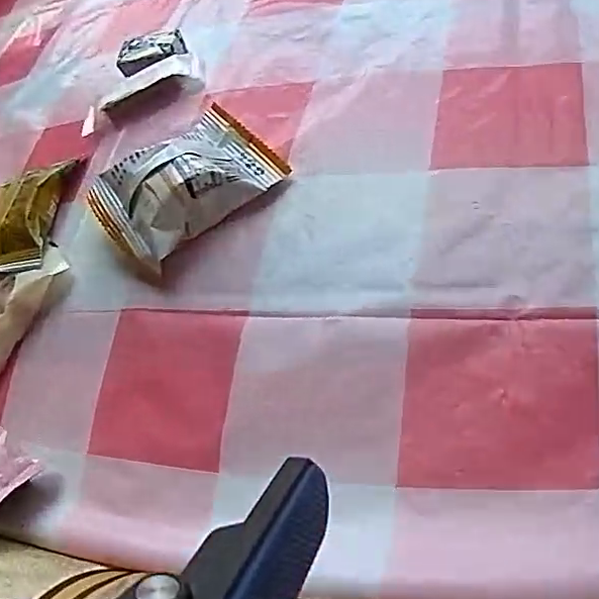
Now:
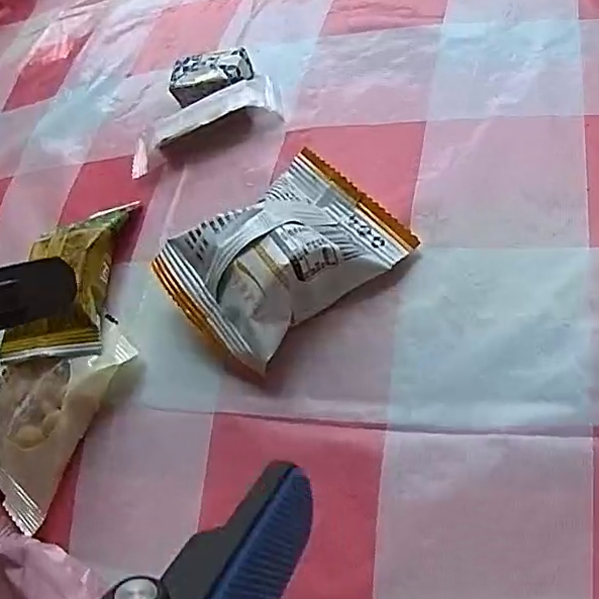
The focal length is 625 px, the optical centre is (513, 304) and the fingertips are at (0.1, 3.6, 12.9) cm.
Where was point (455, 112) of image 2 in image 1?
[338, 73]
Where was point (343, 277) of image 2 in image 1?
[227, 197]
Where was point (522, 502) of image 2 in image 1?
[347, 372]
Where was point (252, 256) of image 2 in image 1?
[156, 177]
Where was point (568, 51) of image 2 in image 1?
[440, 20]
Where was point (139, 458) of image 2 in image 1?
[62, 349]
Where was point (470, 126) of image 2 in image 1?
[348, 83]
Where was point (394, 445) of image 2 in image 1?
[252, 327]
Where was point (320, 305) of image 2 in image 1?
[210, 221]
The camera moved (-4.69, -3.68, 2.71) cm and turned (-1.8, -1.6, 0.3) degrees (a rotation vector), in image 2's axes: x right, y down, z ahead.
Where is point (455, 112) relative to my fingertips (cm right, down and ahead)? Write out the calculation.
In image 1: (338, 73)
Lens distortion: too large to triangulate
Depth by eye ≈ 21.7 cm
Right of the camera ≈ -2.1 cm
Down from the camera ≈ -6.9 cm
Offset = (right, down, depth) − fingertips = (-2.1, -6.9, 21.7) − (0.1, 3.6, 12.9) = (-2.2, -10.5, 8.8) cm
Between the fingers? no
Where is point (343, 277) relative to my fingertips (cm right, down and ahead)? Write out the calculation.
In image 1: (227, 197)
Lens distortion: too large to triangulate
Depth by eye ≈ 18.0 cm
Right of the camera ≈ -5.1 cm
Down from the camera ≈ -0.8 cm
Offset = (right, down, depth) − fingertips = (-5.1, -0.8, 18.0) − (0.1, 3.6, 12.9) = (-5.2, -4.4, 5.1) cm
Between the fingers? no
